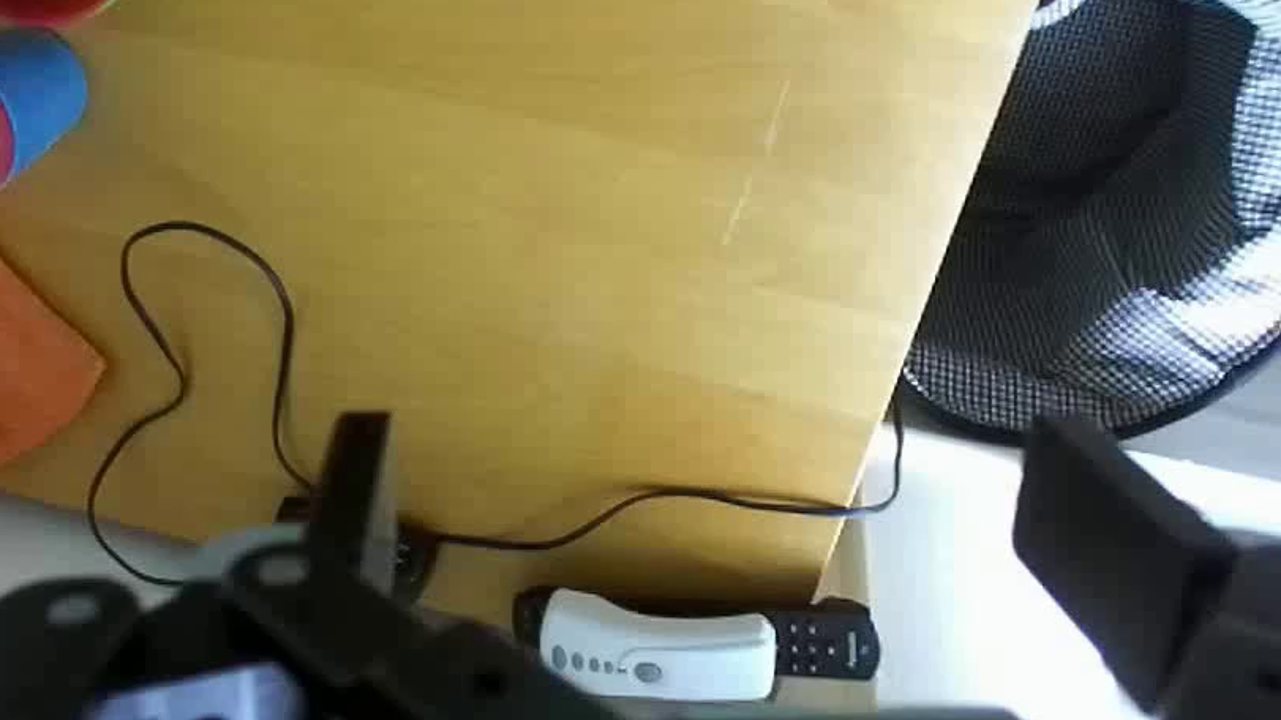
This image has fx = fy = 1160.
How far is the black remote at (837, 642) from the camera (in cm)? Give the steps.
Actual size ≈ 5.8 cm
Opposite edges: (775, 654), (876, 635)
Size in the image = √((876 − 775)² + (654 − 635)²) = 103 px
Distance from the camera = focal length × actual size / size in the image = 1160 × 5.8 / 103 = 65.3 cm
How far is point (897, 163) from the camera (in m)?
0.544
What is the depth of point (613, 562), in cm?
70.3
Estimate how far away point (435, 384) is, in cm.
67.1
